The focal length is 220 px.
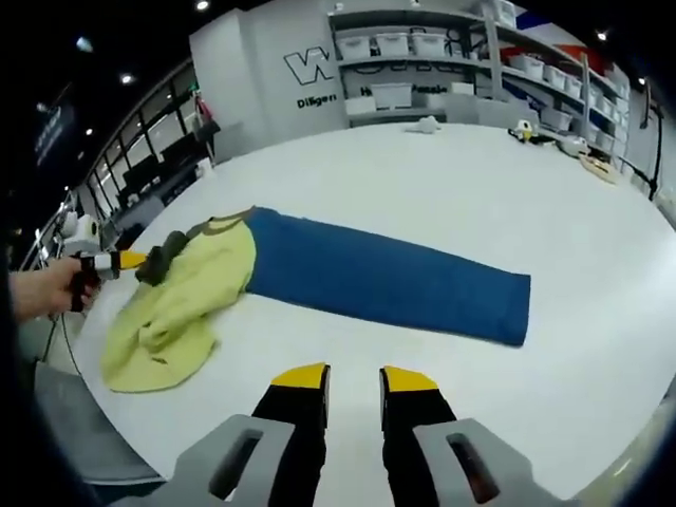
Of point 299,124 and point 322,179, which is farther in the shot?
point 299,124

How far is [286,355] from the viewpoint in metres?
0.184

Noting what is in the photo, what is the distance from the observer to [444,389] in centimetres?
14.0

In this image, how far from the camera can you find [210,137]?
1.928 m

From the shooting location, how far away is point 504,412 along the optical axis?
0.111 meters

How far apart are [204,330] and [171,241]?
26.8cm

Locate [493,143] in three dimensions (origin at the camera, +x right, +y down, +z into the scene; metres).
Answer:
(0.485, -0.412, 0.561)

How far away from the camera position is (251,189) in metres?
0.517

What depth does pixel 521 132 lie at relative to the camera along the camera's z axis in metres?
0.561

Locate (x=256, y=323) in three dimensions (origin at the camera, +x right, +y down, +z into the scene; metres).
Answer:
(-0.099, 0.062, 0.215)

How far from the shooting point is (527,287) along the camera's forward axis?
0.583 feet

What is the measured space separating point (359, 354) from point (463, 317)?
0.096 metres

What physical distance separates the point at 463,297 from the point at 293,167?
0.565m

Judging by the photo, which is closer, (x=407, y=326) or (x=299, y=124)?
(x=407, y=326)

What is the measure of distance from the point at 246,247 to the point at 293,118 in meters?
2.576

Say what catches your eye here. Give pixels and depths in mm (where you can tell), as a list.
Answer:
- blue template (391,285): 218 mm
- garment (174,306)

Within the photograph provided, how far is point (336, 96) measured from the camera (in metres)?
2.014

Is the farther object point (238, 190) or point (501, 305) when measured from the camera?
point (238, 190)
